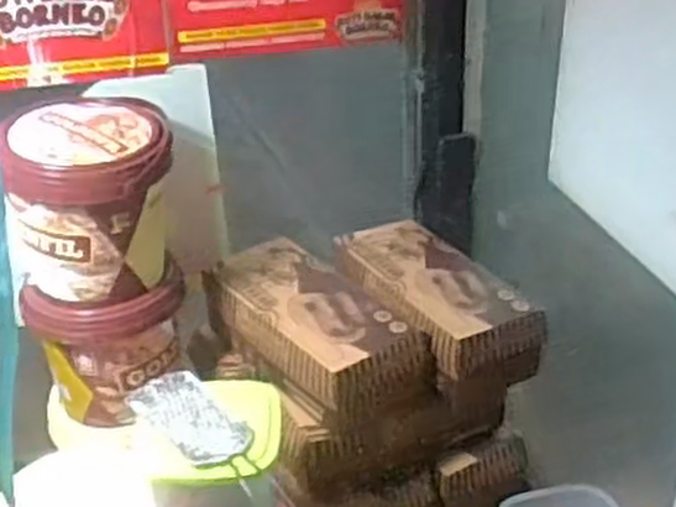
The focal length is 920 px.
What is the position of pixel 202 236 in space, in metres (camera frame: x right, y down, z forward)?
(-0.133, -0.016, 0.903)

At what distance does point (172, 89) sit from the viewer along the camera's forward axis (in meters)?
0.835

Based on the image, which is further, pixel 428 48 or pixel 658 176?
pixel 428 48

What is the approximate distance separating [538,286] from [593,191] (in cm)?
21.5

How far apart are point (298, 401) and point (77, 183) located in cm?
25.7

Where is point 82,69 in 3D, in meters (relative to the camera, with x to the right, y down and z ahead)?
(-0.220, -0.158, 0.799)

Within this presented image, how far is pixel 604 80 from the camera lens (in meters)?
0.641

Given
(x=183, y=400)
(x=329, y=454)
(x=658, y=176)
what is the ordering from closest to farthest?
1. (x=658, y=176)
2. (x=183, y=400)
3. (x=329, y=454)

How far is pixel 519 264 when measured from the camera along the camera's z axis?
891mm

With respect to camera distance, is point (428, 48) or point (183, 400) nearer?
point (183, 400)

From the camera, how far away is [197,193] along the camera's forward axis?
0.886 metres

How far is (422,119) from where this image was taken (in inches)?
36.68

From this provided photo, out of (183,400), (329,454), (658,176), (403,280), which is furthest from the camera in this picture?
(403,280)

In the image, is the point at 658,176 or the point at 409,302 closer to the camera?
the point at 658,176

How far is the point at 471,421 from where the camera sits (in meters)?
0.836

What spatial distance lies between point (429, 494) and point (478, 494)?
59mm

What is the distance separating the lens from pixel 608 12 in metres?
0.624

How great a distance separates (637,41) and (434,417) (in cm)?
37.3

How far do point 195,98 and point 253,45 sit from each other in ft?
0.239

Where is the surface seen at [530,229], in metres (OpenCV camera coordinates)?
(0.185, -0.023, 0.871)

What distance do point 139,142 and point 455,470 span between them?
0.417 metres

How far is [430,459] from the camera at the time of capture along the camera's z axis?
2.762 feet

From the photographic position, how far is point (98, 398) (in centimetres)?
80.5
